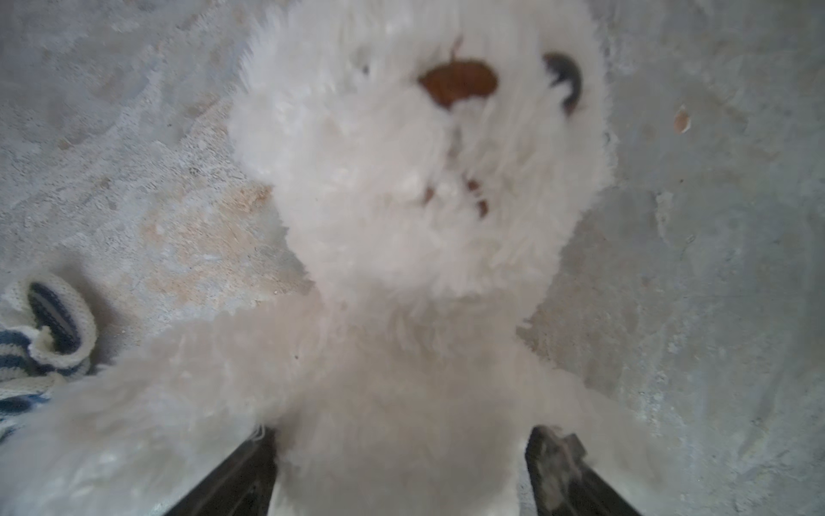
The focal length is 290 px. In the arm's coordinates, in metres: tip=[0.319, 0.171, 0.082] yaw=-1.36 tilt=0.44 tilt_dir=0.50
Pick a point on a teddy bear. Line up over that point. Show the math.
Teddy bear: pixel (419, 117)
Going straight down, the gripper lands at: (411, 365)
Gap right in the image ~ 0.009 m
Gap up in the image ~ 0.088 m
Image right, in the arm's axes = (cos(yaw), sin(yaw)) = (cos(-1.36), sin(-1.36)) = (0.209, -0.978)
Image up, in the arm's axes = (-sin(yaw), cos(yaw)) = (0.978, 0.209)
Move = gap right * image right + gap up * image up = 0.009 * (0.209, -0.978) + 0.088 * (0.978, 0.209) = (0.088, 0.010) m
Goal = tip + move = (0.319, 0.171) + (0.088, 0.010) = (0.407, 0.181) m
Length of the move = sqrt(0.088**2 + 0.010**2) = 0.089 m
Already lined up (within 0.02 m)? 0.089 >= 0.02, so no
